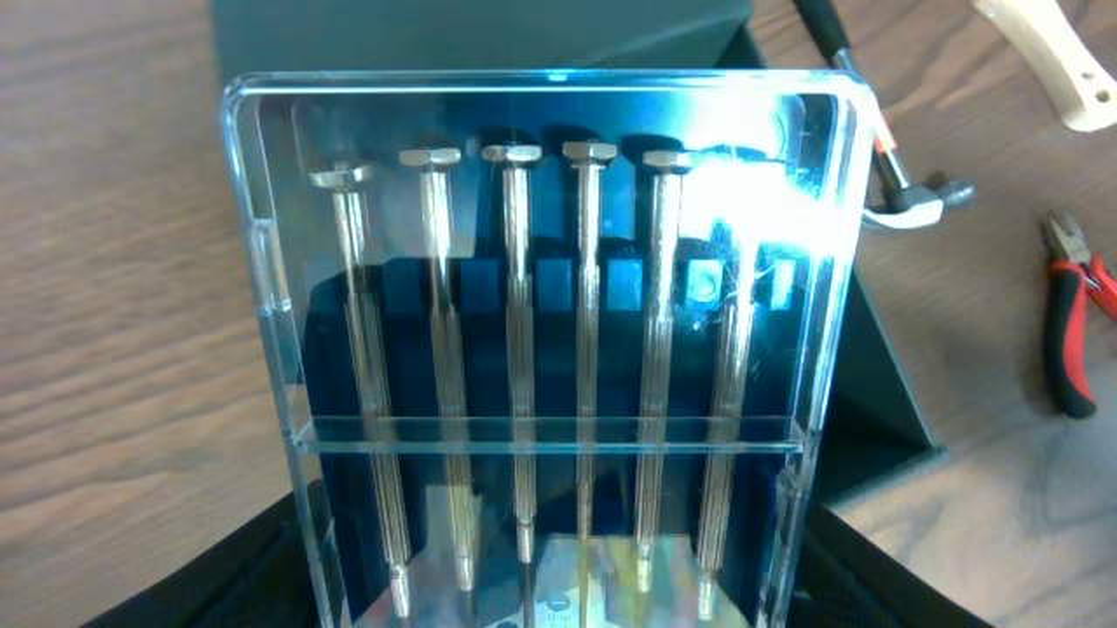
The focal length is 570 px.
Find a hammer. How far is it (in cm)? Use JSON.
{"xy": [917, 201], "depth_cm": 29.0}
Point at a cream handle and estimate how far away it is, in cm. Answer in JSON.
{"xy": [1065, 81], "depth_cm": 30.7}
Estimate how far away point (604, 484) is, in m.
0.082
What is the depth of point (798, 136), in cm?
6.4
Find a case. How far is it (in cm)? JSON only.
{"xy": [548, 241], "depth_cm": 7.0}
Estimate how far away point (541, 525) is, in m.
0.086
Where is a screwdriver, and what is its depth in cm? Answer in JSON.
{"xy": [339, 180], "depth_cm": 6.6}
